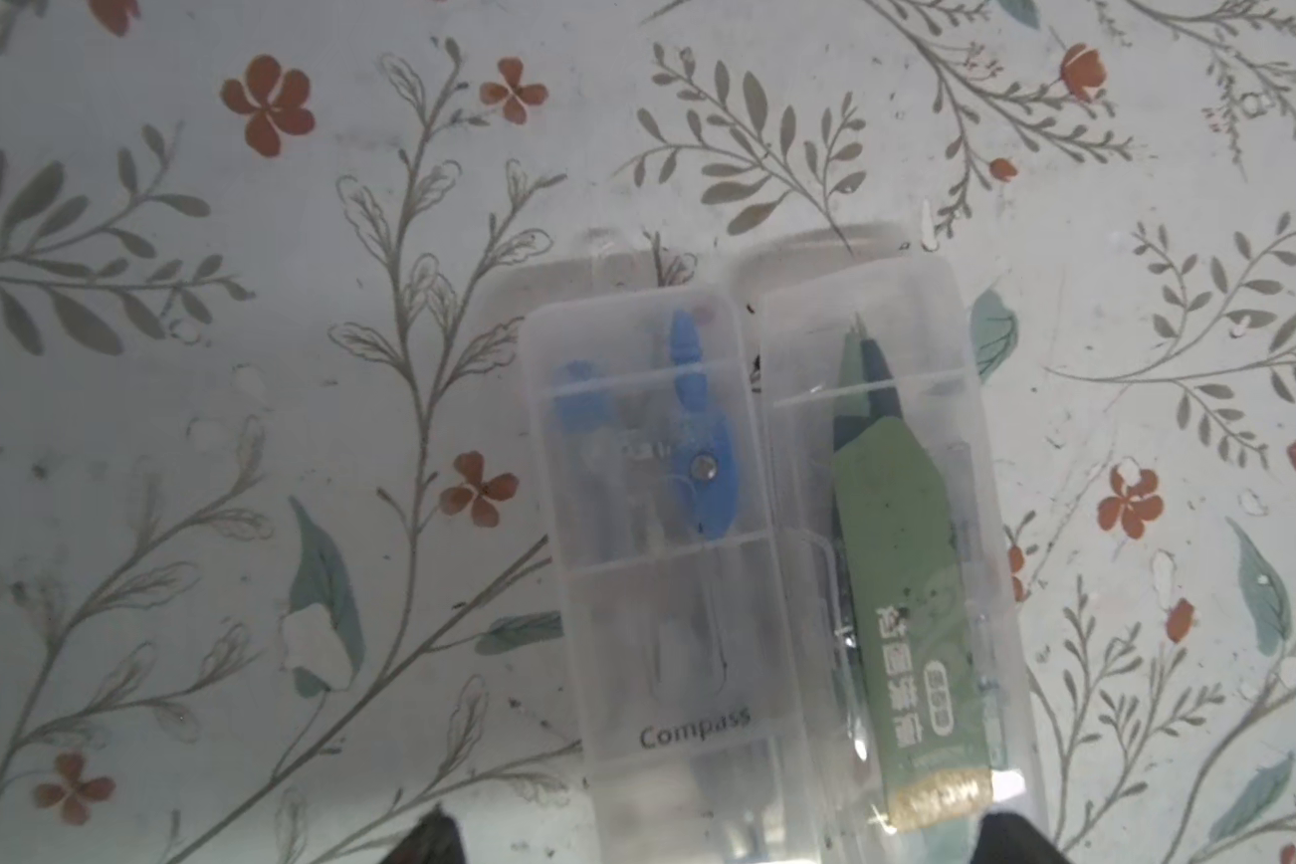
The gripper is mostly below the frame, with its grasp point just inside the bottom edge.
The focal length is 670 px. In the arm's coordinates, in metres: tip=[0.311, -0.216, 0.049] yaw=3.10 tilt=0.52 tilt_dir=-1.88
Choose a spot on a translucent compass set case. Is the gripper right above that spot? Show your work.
Translucent compass set case: at (795, 654)
Spot straight below the gripper: (718, 767)
Gap right in the image: about 0.014 m
Gap up in the image: about 0.020 m
Image right, in the arm's axes = (cos(yaw), sin(yaw)) = (cos(3.10), sin(3.10)) = (-0.999, 0.042)
Image up, in the arm's axes = (-sin(yaw), cos(yaw)) = (-0.042, -0.999)
Move = gap right * image right + gap up * image up = 0.014 * (-0.999, 0.042) + 0.020 * (-0.042, -0.999) = (-0.015, -0.019) m
Goal = tip + move = (0.311, -0.216) + (-0.015, -0.019) = (0.296, -0.235) m
Length of the move = sqrt((-0.015)^2 + (-0.019)^2) = 0.024 m
Lined up (within 0.02 m)? 0.024 >= 0.02, so no
